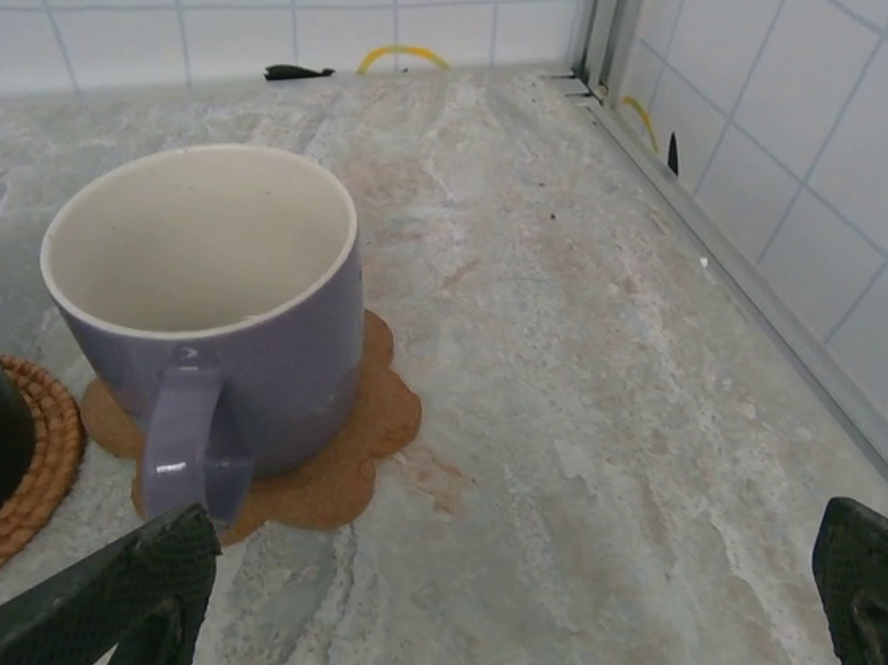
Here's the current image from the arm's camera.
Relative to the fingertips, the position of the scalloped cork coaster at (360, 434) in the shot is higher.
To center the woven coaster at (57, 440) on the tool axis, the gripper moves 6.5 inches to the left and 2.7 inches down.
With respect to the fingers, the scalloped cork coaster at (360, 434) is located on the left.
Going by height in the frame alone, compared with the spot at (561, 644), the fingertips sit higher.
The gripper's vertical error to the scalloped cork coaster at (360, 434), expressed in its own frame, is 3.0 inches down.
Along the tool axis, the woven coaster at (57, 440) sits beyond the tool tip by 4.3 inches.
